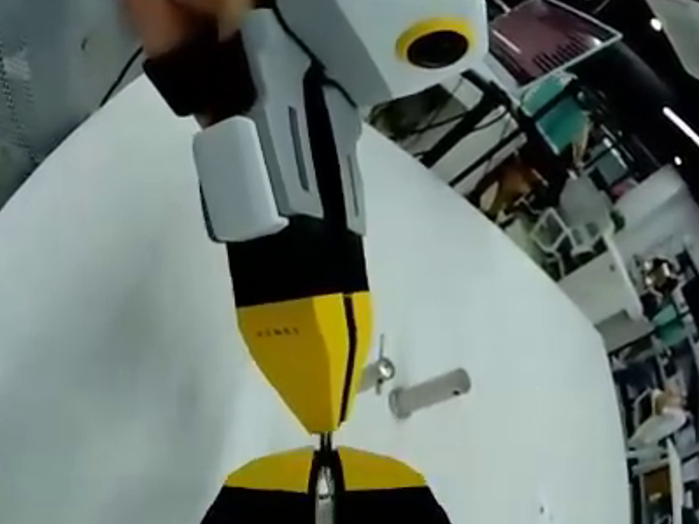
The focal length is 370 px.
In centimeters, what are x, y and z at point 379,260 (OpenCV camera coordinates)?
(2.9, -0.2, 36.4)

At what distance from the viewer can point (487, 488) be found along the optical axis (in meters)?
0.296

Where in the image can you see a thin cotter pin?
[323,474]

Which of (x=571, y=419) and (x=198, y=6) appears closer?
(x=198, y=6)

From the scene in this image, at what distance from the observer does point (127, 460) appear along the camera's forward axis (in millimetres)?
143

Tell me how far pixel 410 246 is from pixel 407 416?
19.7 cm

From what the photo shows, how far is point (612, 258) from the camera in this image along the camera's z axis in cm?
283.4

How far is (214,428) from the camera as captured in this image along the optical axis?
18.4 centimetres

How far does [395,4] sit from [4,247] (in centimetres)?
23.3

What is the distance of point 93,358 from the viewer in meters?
0.159

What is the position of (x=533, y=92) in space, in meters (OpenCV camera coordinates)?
(0.948, -0.861, 1.577)

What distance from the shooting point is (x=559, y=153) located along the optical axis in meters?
1.546

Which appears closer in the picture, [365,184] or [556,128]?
[365,184]

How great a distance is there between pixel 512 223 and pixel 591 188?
0.760m

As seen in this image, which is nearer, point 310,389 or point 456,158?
point 310,389

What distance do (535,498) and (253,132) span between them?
0.470 m

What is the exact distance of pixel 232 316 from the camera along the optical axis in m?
0.231

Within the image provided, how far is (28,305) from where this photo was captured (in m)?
0.146
